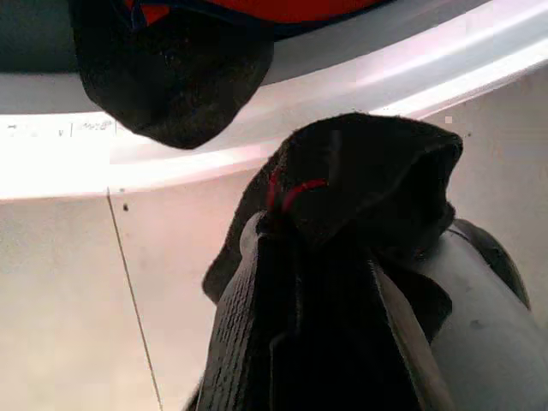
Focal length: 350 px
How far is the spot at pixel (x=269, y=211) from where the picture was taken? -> 95 millimeters
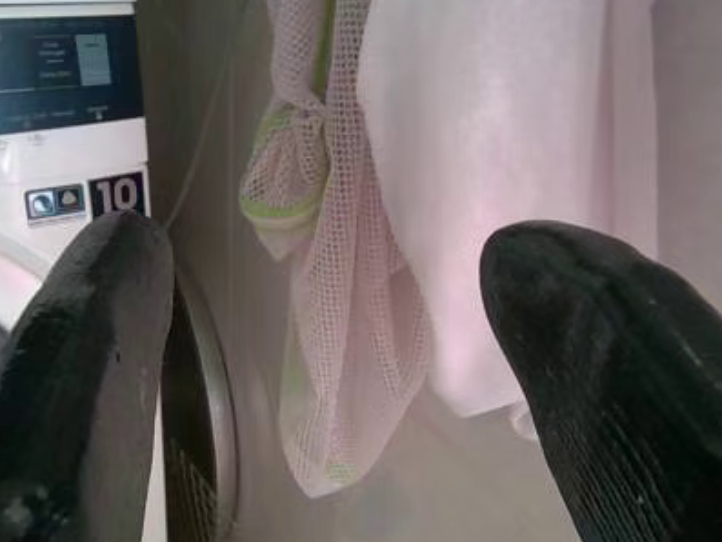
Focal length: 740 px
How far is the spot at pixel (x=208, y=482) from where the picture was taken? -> 869 millimeters
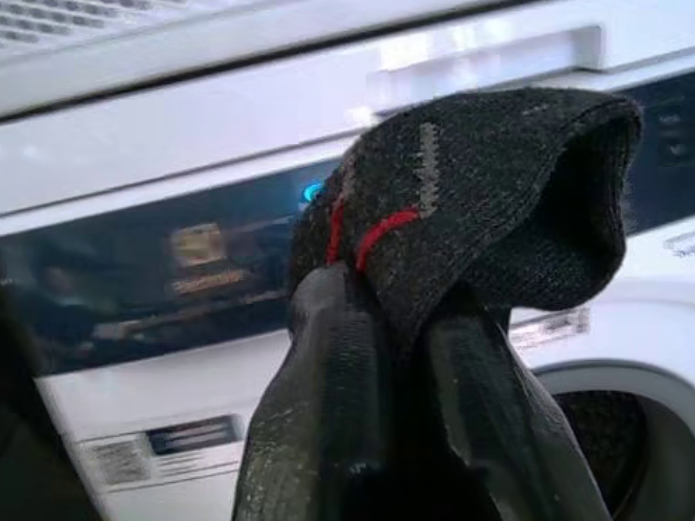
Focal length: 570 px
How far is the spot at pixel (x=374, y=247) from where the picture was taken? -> 84 millimeters
